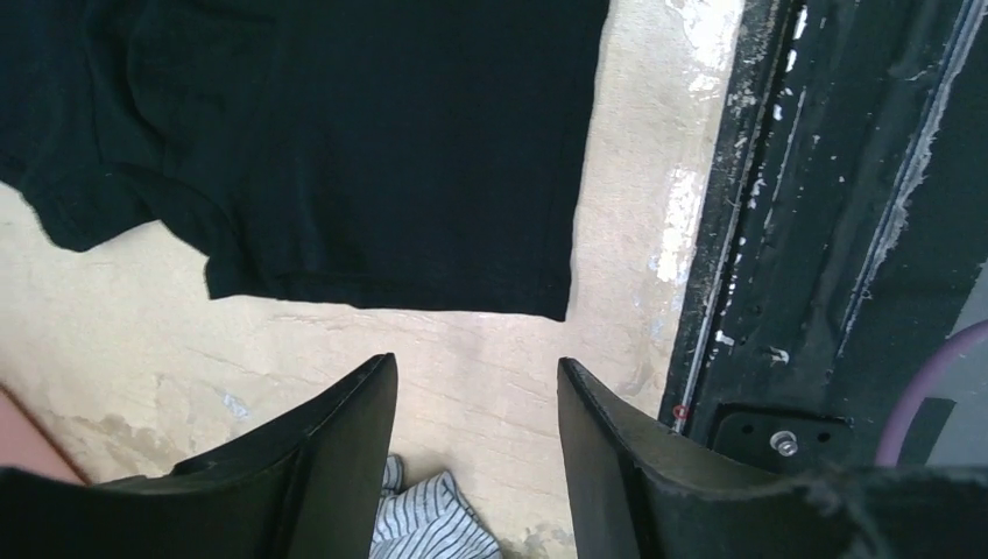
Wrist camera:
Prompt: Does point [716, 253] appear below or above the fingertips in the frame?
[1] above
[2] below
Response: 1

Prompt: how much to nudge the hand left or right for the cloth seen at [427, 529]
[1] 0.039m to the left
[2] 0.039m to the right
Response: 1

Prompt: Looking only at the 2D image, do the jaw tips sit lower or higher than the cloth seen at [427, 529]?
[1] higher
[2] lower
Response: 1

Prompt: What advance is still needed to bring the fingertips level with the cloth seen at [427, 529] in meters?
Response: 0.013m

